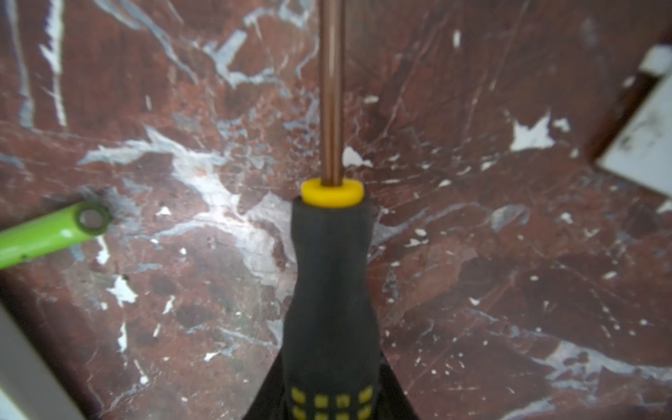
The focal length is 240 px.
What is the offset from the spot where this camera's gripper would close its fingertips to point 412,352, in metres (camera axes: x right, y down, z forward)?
(0.036, 0.003, 0.003)

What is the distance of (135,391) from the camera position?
10.8cm

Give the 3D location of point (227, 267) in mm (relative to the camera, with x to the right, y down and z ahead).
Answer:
(-35, 18, 83)

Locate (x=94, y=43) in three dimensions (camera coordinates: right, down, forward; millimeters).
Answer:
(-58, -39, 59)

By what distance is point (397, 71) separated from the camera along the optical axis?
60 millimetres

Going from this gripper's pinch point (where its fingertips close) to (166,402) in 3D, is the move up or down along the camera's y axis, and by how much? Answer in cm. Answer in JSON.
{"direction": "down", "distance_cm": 3.4}

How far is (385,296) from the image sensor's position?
8.7 cm

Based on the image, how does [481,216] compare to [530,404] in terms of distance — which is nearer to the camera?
[481,216]

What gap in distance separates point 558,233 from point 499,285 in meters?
0.02

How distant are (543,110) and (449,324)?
7.3 cm

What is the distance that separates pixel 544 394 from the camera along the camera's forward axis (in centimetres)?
10.6

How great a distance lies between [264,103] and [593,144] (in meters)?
0.09

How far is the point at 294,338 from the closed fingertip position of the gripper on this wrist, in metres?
0.04

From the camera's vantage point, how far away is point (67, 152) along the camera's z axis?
69mm

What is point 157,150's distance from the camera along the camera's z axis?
2.69 inches

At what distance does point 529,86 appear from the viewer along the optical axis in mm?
61

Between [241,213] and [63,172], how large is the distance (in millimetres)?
53

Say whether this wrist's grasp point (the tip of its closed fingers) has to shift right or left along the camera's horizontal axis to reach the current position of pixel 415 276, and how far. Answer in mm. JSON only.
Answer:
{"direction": "right", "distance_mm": 32}

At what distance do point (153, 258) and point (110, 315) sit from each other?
0.04m

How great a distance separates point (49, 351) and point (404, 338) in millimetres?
149

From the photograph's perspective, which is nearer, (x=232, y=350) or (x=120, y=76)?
(x=120, y=76)

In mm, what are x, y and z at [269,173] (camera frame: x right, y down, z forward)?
(-17, -11, 70)

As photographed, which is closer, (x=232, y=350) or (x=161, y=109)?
(x=161, y=109)

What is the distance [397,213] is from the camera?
0.245ft

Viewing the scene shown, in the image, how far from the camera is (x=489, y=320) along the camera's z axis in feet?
0.30
